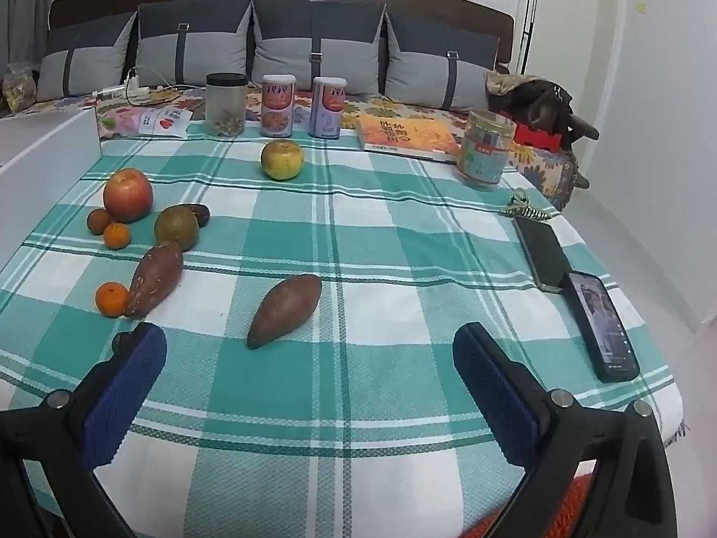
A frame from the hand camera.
(1) The yellow pear-like fruit near (282, 160) width?
a) 6cm b) 14cm c) 3cm d) 1cm
Solution: a
(2) Quick check: how far is the red apple near (126, 192) from the checked cloth near (344, 441)?
a) 34cm b) 160cm c) 74cm
Solution: a
(3) hey which is further back, the checked cloth or the yellow pear-like fruit near (282, 160)
a) the checked cloth b) the yellow pear-like fruit
Solution: b
